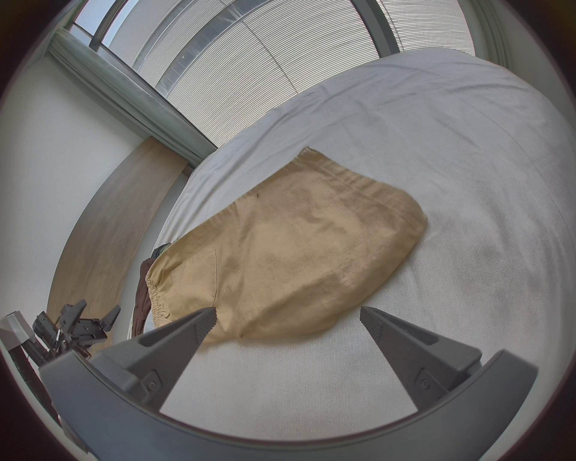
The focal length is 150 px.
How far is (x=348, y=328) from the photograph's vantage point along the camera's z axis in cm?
12.3

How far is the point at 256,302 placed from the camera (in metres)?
0.157

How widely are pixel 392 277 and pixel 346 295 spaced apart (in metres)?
0.046

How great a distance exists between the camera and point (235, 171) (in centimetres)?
47.6

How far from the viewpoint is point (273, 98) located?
0.809m

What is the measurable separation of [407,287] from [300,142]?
0.349m

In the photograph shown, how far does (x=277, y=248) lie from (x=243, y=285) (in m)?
0.063

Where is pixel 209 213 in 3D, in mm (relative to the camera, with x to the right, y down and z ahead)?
(-229, -53, 429)

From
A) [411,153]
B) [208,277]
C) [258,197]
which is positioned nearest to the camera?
[411,153]

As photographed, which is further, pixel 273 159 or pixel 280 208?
pixel 273 159

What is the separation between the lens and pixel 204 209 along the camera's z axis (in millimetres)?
474

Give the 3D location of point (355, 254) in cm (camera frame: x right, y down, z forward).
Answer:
(6.5, 2.2, 13.9)

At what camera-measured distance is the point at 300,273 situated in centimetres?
15.9

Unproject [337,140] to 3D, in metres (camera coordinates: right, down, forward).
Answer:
(0.094, -0.171, 0.262)

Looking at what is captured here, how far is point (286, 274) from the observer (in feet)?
0.540

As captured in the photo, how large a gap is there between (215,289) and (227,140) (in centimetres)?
118.6

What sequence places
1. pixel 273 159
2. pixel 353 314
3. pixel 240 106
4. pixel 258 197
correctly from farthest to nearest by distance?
pixel 240 106 → pixel 273 159 → pixel 258 197 → pixel 353 314

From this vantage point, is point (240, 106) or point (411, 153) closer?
point (411, 153)

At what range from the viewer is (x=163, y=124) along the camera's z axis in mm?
763

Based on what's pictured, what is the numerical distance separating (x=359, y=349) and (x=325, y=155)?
28.5 centimetres

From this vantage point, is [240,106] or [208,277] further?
[240,106]

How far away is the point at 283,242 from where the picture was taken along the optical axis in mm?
204

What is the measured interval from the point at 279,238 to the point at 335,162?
0.148 m
